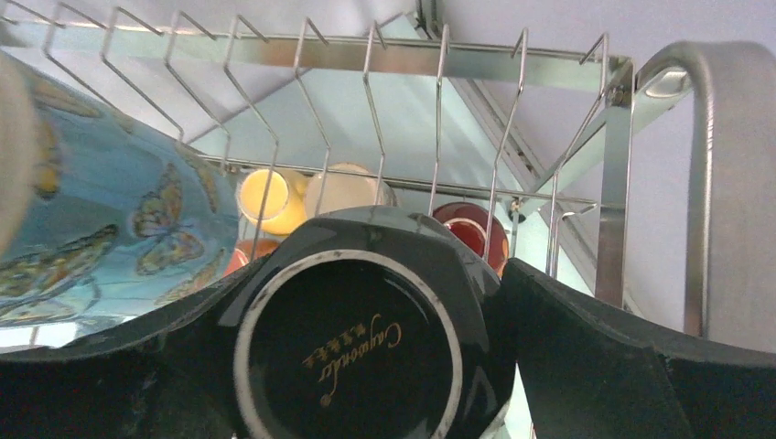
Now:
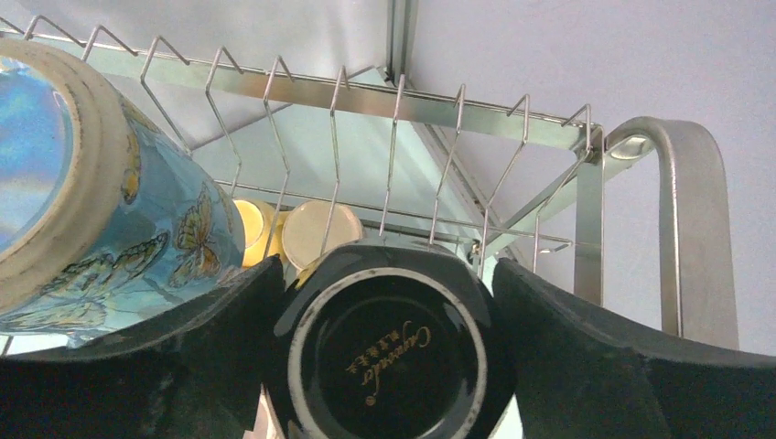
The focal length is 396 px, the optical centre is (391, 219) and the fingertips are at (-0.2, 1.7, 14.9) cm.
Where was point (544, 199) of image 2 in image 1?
[572, 154]
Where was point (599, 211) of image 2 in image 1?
[625, 167]
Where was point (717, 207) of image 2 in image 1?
[771, 157]
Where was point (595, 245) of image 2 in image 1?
[619, 207]
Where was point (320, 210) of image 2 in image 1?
[342, 176]
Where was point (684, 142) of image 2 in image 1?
[729, 72]
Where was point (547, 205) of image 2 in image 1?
[572, 162]
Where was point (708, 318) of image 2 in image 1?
[745, 305]
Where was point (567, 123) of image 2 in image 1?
[587, 60]
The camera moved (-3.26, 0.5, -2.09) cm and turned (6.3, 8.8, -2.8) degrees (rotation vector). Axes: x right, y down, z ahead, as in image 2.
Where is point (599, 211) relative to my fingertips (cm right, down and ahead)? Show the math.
In image 1: (625, 167)
Lens distortion: small
Without the rotation = (625, 167) rotated by (-6.3, -8.8, 2.8) degrees = (549, 222)
Shift in x = 549 - 599 = -50 px
Pixels from centre = 549 - 391 = 158 px
Depth = (focal length * move right - pixels from centre * move ahead) / shift = (396 * (-3.26) - 158 * (-2.09)) / (-50) = (-1290.96 - (-330.22)) / (-50) = -960.74 / (-50) = 19.2 cm
Right of the camera = (x - centre x) * depth / focal length = (599 - 391) * 19.2 / 396 = 10.1 cm
Down from the camera = (y - centre y) * depth / focal length = (211 - 219) * 19.2 / 396 = -0.4 cm
From the fingertips = (right, down, depth) - fingertips = (10.1, -0.4, 19.2) - (-0.2, 1.7, 14.9) = (10.3, -2.1, 4.3) cm
Between the fingers? no
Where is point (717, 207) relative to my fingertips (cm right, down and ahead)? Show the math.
In image 1: (771, 157)
Lens distortion: small
Without the rotation = (771, 157) rotated by (-6.3, -8.8, 2.8) degrees = (667, 221)
Shift in x = 667 - 717 = -50 px
Pixels from centre = 667 - 391 = 276 px
Depth = (focal length * move right - pixels from centre * move ahead) / shift = (396 * (-3.26) - 276 * (-2.09)) / (-50) = (-1290.96 - (-576.84)) / (-50) = -714.12 / (-50) = 14.3 cm
Right of the camera: about 12.0 cm
Down from the camera: about -0.5 cm
From the fingertips = (right, down, depth) - fingertips = (12.0, -0.5, 14.3) - (-0.2, 1.7, 14.9) = (12.2, -2.2, -0.6) cm
Between the fingers? no
